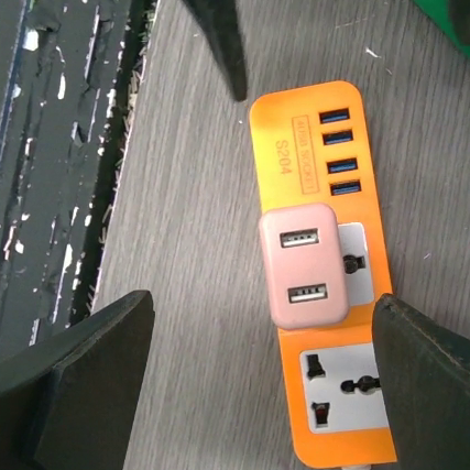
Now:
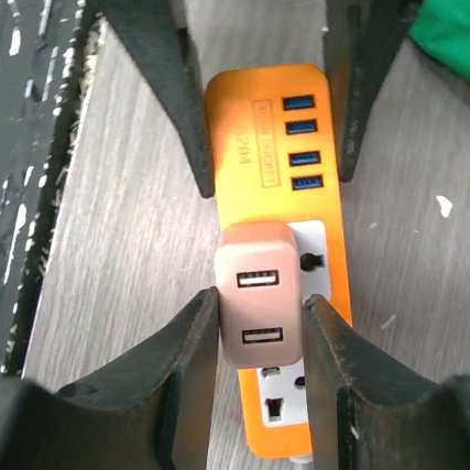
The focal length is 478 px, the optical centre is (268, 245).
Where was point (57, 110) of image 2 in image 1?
[101, 150]
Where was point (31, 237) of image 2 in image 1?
[77, 276]
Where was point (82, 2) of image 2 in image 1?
[122, 44]
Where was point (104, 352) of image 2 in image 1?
[148, 393]
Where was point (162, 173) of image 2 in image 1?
[203, 208]
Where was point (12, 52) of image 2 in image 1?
[60, 96]
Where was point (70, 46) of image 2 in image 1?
[112, 87]
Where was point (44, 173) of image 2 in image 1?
[89, 212]
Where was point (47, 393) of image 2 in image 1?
on the gripper
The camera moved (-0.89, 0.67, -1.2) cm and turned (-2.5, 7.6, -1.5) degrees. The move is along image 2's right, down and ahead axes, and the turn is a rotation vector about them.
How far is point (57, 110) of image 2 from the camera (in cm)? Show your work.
In image 1: (101, 150)
Lens distortion: small
With the camera's turn undone = (101, 150) rotated by (2.5, -7.6, 1.5) degrees = (27, 116)
Parallax in x = 27 - 57 = -30 px
Pixels from centre = 27 - 268 = -241 px
Depth = (focal length * move right - pixels from centre * move ahead) / parallax = (478 * (-0.89) - (-241) * (-1.2)) / (-30) = (-425.42 - 289.2) / (-30) = -714.62 / (-30) = 23.8 cm
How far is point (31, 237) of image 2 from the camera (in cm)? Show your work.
In image 1: (77, 276)
Lens distortion: small
With the camera's turn undone = (77, 276) rotated by (2.5, -7.6, 1.5) degrees = (-1, 250)
Parallax in x = -1 - 31 = -32 px
Pixels from centre = -1 - 268 = -269 px
Depth = (focal length * move right - pixels from centre * move ahead) / parallax = (478 * (-0.89) - (-269) * (-1.2)) / (-32) = (-425.42 - 322.8) / (-32) = -748.22 / (-32) = 23.4 cm
